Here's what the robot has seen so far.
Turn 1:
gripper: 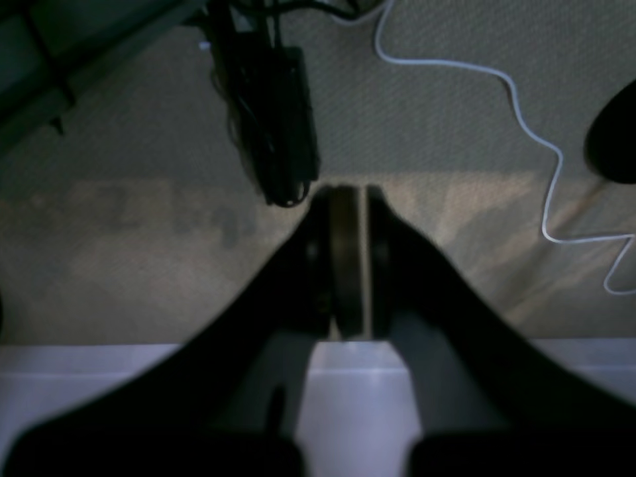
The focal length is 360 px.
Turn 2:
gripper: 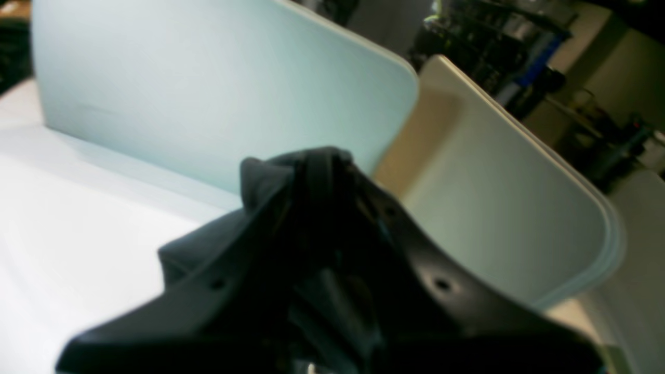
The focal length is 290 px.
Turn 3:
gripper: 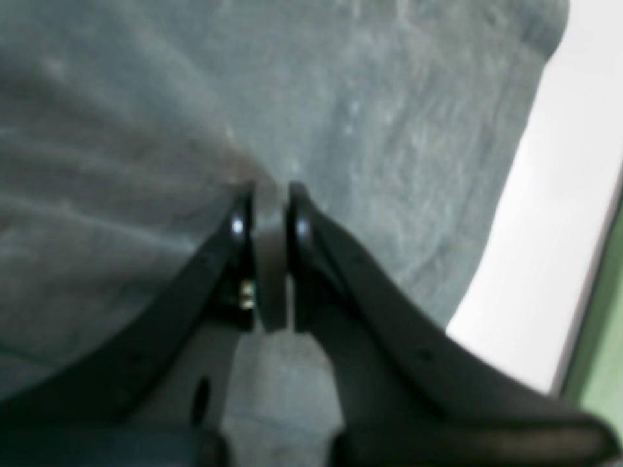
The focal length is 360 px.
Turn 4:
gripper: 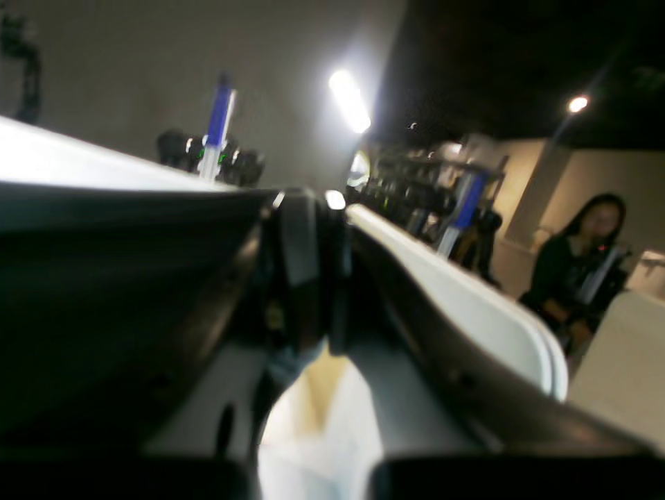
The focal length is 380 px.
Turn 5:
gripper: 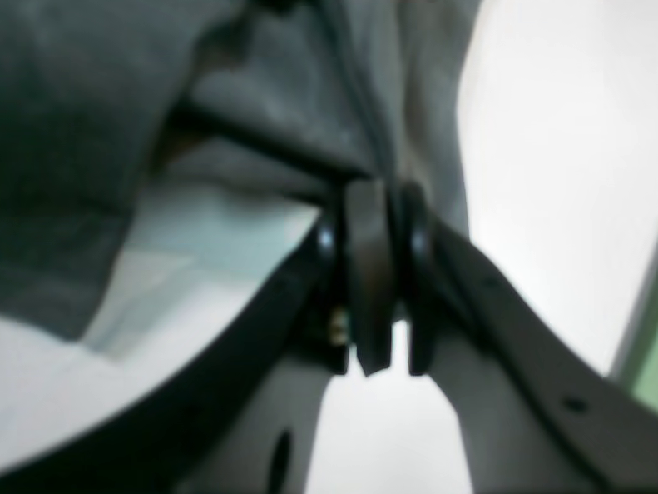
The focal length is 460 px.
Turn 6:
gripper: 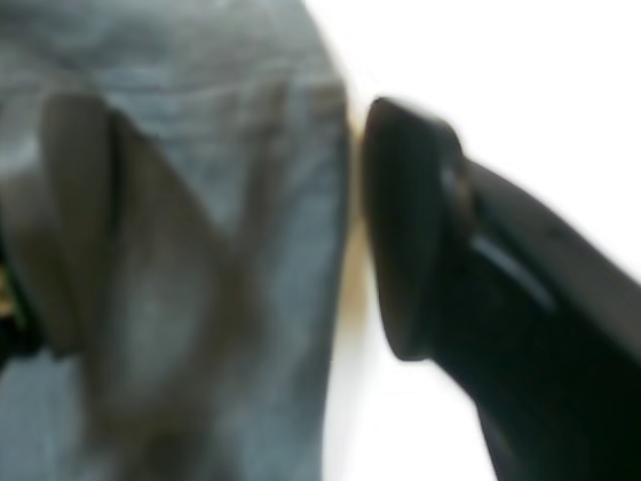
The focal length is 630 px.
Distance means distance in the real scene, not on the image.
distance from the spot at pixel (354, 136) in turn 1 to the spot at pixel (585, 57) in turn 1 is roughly 40.2 cm
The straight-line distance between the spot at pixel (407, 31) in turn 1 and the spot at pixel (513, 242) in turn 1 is 53.8 cm.
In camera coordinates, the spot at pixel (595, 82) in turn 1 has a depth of 56.4 cm.
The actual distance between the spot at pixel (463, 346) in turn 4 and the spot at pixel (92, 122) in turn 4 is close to 244.8 cm.
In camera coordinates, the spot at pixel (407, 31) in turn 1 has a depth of 54.0 cm.
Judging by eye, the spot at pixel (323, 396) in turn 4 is 83.8 cm from the camera.
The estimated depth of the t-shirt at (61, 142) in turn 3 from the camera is 9.3 cm.
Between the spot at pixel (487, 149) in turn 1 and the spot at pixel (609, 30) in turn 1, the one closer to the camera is the spot at pixel (609, 30) in turn 1.
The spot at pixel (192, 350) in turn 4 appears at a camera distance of 6.3 cm.
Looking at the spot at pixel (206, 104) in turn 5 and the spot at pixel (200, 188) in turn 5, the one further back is the spot at pixel (200, 188) in turn 5.
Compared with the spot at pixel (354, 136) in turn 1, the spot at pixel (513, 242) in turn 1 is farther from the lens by 15.2 cm.
